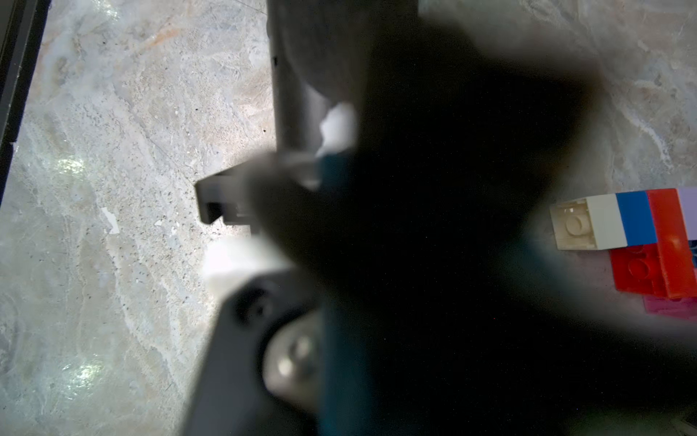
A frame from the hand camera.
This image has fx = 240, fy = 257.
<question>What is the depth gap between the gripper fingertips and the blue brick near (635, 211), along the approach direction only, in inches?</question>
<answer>about 2.9 inches</answer>
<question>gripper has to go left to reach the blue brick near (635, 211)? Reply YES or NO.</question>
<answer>NO</answer>
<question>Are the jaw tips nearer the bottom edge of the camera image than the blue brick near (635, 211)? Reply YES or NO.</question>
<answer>YES</answer>
